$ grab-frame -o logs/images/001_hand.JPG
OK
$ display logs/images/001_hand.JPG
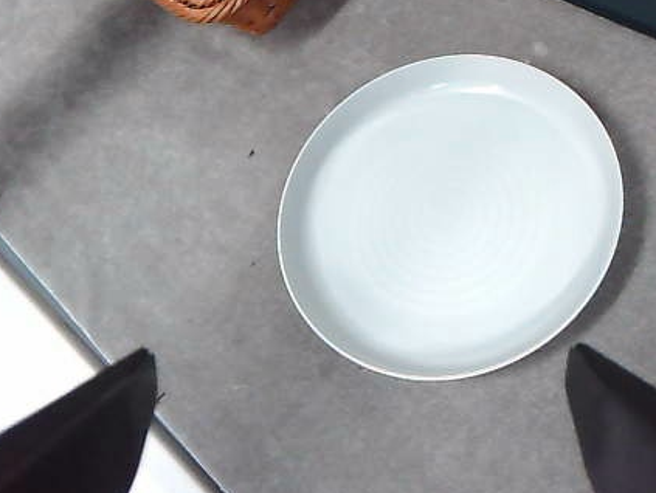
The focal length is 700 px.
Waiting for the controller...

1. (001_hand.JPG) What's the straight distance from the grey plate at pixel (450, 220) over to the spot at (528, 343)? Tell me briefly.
Looks like 8.1 centimetres.
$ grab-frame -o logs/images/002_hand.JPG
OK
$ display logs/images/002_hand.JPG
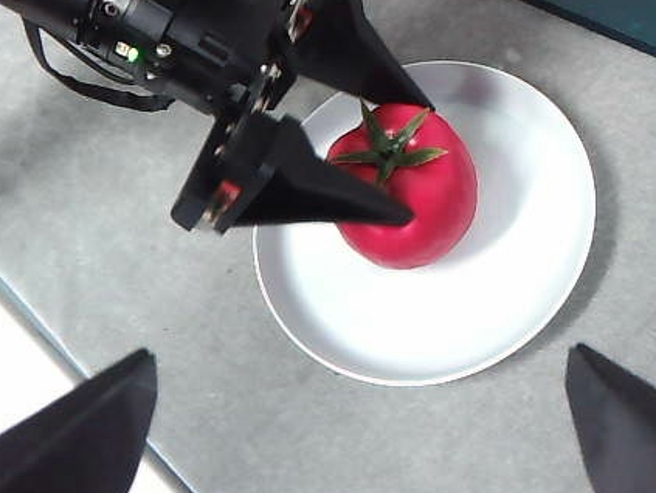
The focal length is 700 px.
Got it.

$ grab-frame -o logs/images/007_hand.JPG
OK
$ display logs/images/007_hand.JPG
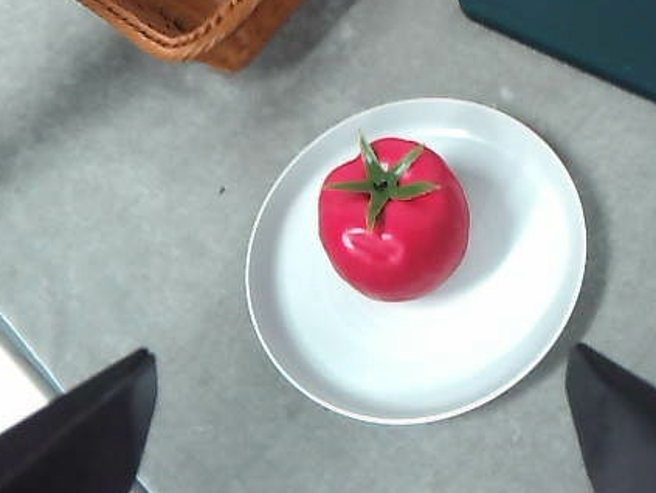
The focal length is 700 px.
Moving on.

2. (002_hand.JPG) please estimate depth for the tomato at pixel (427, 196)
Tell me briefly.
Close to 32.5 centimetres.
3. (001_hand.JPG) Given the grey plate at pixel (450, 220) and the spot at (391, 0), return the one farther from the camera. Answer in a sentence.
The spot at (391, 0) lies farther out.
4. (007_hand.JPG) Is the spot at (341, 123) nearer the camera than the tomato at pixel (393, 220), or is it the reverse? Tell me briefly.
Closer: the tomato at pixel (393, 220)
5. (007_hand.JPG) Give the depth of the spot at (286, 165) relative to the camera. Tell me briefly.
Approximately 44.5 centimetres.
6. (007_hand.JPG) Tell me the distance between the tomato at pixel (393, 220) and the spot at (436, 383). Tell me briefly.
8.7 centimetres or so.
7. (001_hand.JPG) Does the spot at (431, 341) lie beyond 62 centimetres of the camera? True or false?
false
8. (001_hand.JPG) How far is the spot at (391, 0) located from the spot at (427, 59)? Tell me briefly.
Approximately 5.8 centimetres.
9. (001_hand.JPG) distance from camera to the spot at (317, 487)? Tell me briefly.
Around 36.0 centimetres.
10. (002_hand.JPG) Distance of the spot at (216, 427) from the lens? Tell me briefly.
Approximately 38.9 centimetres.
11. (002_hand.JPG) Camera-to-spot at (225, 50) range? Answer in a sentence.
The spot at (225, 50) sits about 25.7 centimetres away.
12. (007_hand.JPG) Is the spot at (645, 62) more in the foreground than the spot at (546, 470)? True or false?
false
